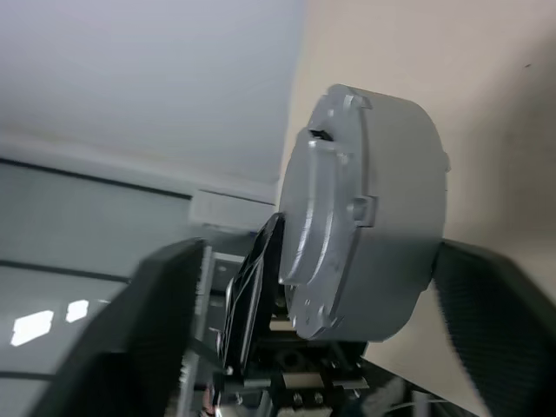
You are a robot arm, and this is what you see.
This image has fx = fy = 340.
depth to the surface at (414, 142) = 8.6 cm
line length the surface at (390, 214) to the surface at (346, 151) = 1.9 cm
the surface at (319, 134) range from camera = 10.1 cm
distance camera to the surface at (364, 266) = 8.1 cm
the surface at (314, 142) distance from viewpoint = 9.3 cm
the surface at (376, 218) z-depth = 7.8 cm
